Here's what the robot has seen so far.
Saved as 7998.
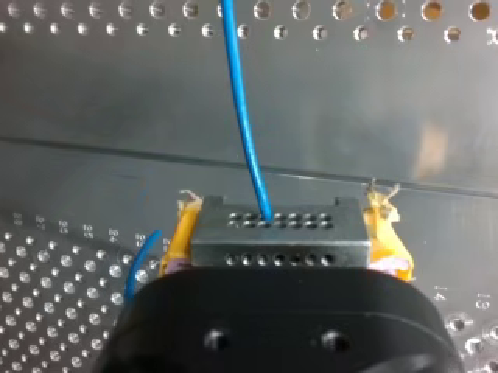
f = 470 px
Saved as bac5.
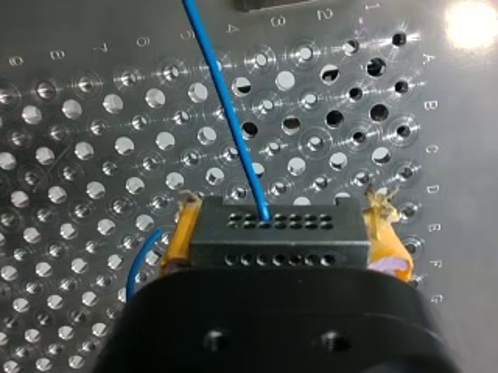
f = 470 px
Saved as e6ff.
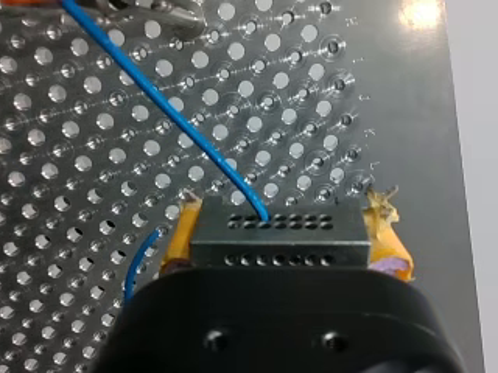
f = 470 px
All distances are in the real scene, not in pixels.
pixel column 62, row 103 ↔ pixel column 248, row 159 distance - 111 millimetres.
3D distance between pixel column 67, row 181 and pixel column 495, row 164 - 275 millimetres.
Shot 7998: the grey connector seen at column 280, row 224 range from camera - 113 millimetres.
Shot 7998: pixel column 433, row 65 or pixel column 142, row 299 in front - Pixel column 142, row 299.
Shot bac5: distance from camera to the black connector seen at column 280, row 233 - 106 millimetres.
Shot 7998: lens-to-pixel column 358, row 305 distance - 78 millimetres.
